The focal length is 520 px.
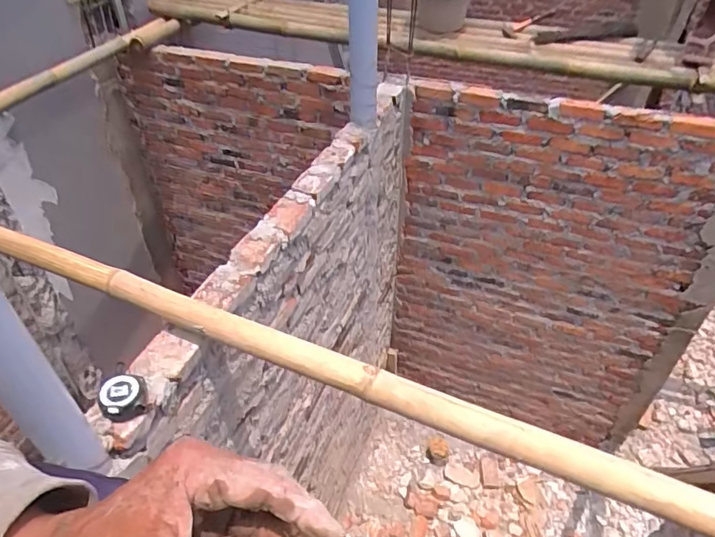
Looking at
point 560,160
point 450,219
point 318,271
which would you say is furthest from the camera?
point 450,219

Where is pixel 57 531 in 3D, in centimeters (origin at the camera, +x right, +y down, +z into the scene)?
(-14.4, 12.6, 25.0)

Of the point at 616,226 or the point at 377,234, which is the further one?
the point at 377,234

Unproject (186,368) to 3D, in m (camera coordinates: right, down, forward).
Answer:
(-0.354, 0.206, 1.072)

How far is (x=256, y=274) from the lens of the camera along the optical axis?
1321mm

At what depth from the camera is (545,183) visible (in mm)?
2428

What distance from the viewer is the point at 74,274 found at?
3.892ft

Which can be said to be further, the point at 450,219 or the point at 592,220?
the point at 450,219

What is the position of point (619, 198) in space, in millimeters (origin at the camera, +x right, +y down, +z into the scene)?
(1170, -311, 2321)

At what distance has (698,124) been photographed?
2.007 metres

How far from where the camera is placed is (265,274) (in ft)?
4.521

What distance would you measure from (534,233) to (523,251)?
14.6 centimetres

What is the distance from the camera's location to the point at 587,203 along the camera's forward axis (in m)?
2.397

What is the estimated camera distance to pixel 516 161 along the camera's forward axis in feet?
7.861

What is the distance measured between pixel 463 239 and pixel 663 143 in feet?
3.618

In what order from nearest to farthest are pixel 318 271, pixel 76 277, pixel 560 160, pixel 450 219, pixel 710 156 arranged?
pixel 76 277 → pixel 318 271 → pixel 710 156 → pixel 560 160 → pixel 450 219

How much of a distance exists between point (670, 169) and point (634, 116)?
289 mm

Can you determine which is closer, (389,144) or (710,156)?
(710,156)

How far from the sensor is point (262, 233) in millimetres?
1451

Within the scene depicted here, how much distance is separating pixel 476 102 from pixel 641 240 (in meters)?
1.007

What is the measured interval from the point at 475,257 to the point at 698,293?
42.30 inches

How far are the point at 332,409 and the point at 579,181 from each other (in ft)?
5.106

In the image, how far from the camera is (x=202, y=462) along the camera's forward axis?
26.0cm
